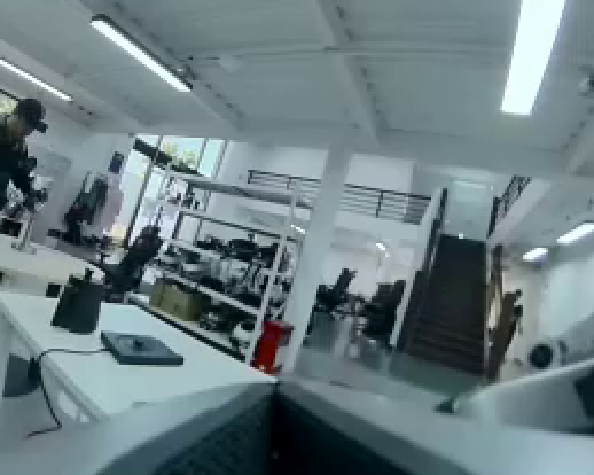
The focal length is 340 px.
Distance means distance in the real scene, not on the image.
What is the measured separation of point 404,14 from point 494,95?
1133 mm

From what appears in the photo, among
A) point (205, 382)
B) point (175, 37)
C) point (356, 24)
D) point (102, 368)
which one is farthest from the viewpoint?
point (175, 37)

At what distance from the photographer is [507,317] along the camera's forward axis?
4.57 meters

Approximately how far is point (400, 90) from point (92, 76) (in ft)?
13.21

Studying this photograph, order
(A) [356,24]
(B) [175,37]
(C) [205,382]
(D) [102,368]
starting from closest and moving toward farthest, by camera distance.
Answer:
1. (D) [102,368]
2. (C) [205,382]
3. (A) [356,24]
4. (B) [175,37]

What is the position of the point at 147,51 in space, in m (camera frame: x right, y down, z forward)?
(-1.283, -1.617, 2.592)

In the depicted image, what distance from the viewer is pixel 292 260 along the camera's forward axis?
399.2 centimetres

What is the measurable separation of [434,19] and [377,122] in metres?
1.56

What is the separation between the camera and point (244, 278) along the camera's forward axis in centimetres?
360.9

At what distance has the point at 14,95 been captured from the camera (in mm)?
4146

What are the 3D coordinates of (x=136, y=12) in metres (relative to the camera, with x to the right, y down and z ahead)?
(-1.412, -2.007, 2.523)

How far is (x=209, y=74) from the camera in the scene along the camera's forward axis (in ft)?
11.38

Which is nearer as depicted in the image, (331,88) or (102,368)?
(102,368)

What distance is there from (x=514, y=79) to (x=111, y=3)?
319.9 centimetres

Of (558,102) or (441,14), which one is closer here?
(441,14)

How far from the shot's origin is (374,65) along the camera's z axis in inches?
104.98

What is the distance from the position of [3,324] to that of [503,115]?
3.69 meters

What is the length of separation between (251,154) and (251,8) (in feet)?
11.21

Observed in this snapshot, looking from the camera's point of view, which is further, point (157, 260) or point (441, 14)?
point (157, 260)

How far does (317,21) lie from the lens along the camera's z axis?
6.731 ft

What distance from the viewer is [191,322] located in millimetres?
3738

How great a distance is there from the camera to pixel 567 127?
2.63 m

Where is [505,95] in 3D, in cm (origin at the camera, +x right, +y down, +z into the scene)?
(131.8, -86.3, 190.4)
